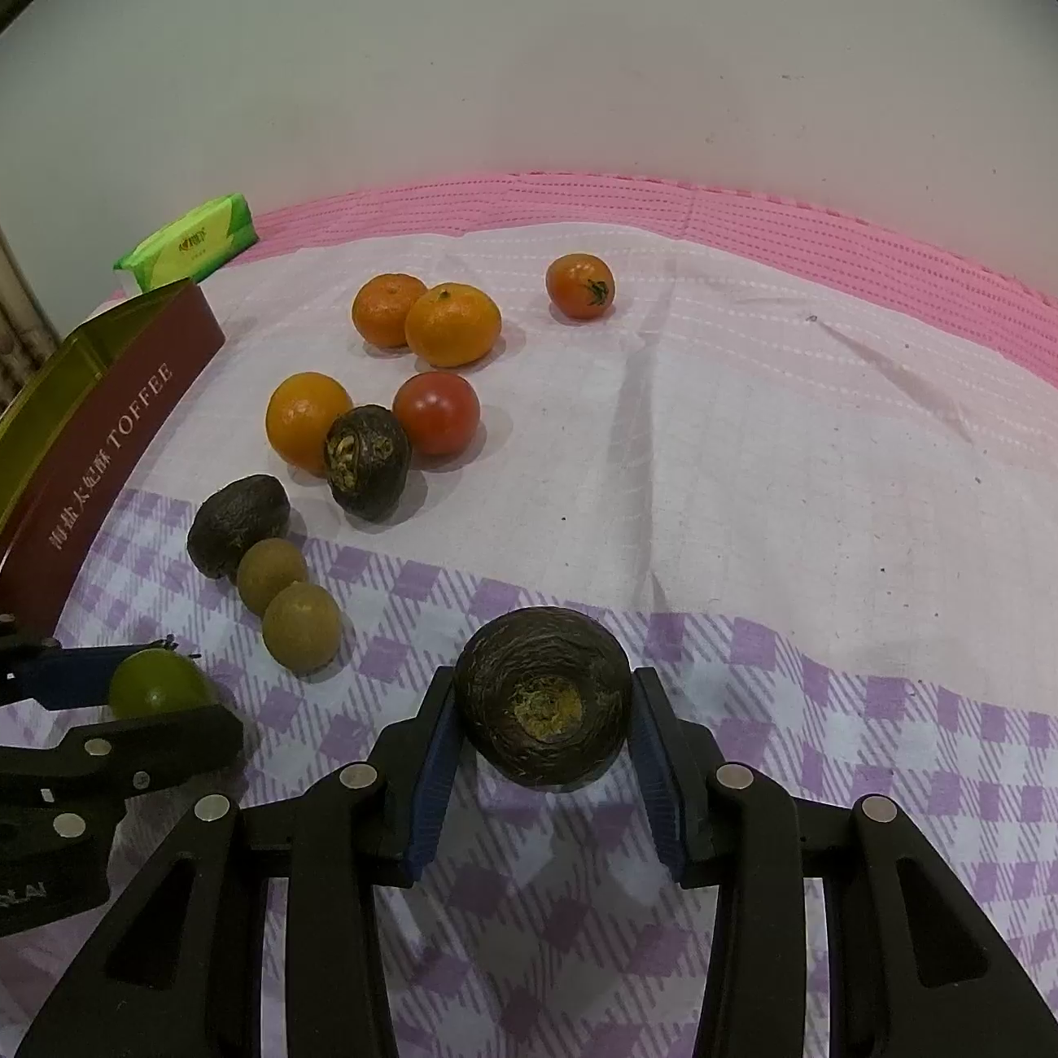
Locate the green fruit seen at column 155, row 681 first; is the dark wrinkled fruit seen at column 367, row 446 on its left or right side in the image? Right
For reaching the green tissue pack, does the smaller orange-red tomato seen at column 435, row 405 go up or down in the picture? Up
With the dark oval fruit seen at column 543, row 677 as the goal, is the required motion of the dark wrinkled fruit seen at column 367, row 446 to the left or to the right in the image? Right
